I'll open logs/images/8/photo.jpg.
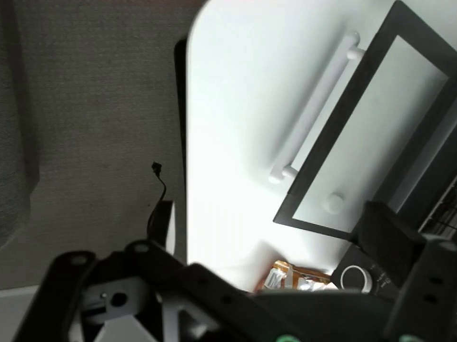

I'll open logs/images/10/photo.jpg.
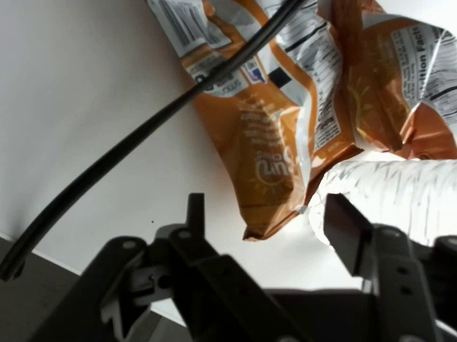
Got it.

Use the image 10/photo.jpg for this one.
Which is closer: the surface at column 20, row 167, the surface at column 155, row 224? surface at column 20, row 167
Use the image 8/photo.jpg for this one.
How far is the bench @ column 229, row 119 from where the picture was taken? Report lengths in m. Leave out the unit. 0.435
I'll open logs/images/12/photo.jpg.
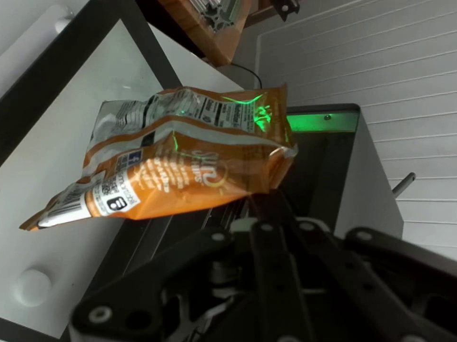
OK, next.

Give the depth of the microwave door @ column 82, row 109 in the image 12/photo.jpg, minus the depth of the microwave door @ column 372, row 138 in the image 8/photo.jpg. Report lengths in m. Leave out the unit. -0.213
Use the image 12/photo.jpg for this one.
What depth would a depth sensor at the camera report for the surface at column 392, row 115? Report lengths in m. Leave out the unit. 1.561
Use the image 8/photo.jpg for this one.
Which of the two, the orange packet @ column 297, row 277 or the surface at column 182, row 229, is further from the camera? surface at column 182, row 229
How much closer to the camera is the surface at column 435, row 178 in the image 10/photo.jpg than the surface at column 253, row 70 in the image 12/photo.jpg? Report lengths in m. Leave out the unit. 1.912
